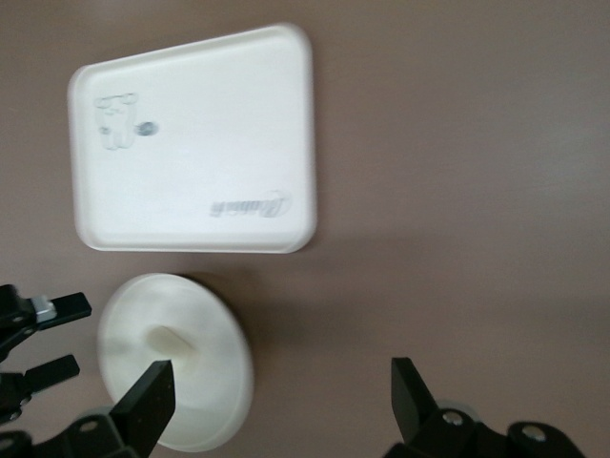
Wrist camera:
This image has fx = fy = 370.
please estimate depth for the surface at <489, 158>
305 mm.
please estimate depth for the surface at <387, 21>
325 mm.
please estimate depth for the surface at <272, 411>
390 mm.
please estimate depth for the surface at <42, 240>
488 mm.
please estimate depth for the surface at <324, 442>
372 mm.
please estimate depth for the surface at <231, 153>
379 mm.
